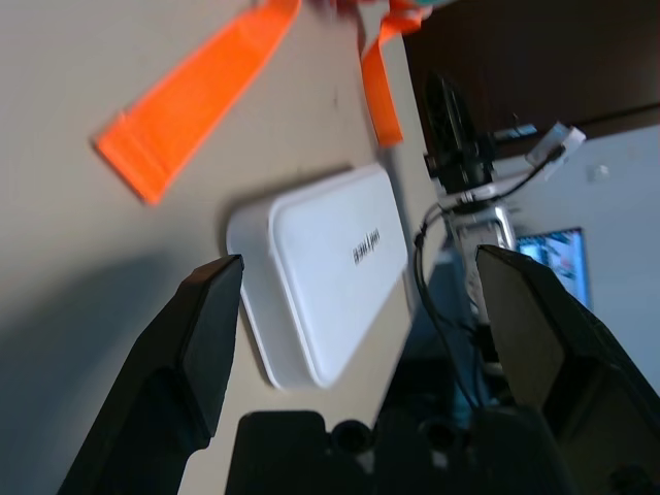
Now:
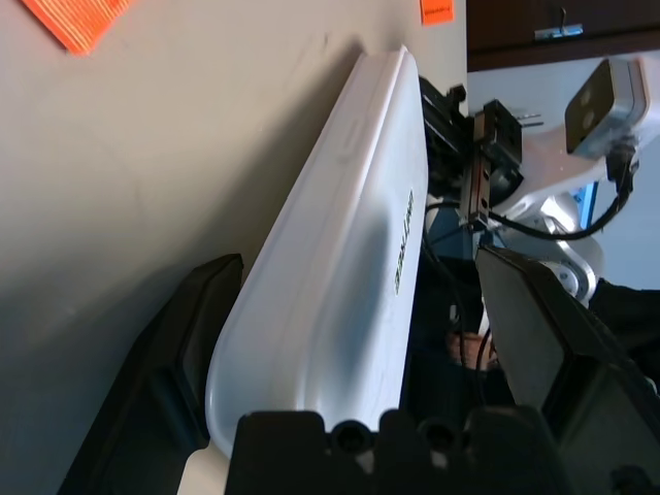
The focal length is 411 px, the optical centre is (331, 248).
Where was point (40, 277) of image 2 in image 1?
[128, 326]
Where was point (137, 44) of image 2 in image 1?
[178, 190]
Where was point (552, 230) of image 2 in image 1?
hidden
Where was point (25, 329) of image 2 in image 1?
[119, 358]
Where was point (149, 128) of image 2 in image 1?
[185, 237]
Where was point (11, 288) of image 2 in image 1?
[113, 331]
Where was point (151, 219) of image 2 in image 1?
hidden
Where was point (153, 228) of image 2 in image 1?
hidden
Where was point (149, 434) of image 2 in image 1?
on the gripper
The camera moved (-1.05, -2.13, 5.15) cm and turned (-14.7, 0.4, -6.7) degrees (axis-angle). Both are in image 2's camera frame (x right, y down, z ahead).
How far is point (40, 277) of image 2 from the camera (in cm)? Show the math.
Match in image 1: (128, 326)
Lens distortion: small
Corrected for the turn = (128, 326) rotated by (14.7, -0.4, 6.7) degrees = (125, 196)
Shift in x = 125 - 40 = 85 px
Pixels from centre = 125 - 331 = -206 px
Depth = (focal length * move right - pixels from centre * move ahead) / shift = (411 * (-1.05) - (-206) * 5.15) / 85 = (-431.55 - (-1060.9)) / 85 = 629.35 / 85 = 7.4 cm
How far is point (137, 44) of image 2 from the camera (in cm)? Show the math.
Match in image 1: (178, 190)
Lens distortion: small
Corrected for the turn = (178, 190) rotated by (14.7, -0.4, 6.7) degrees = (177, 56)
Shift in x = 177 - 137 = 40 px
Pixels from centre = 177 - 331 = -154 px
Depth = (focal length * move right - pixels from centre * move ahead) / shift = (411 * (-1.05) - (-154) * 5.15) / 40 = (-431.55 - (-793.1)) / 40 = 361.55 / 40 = 9.0 cm
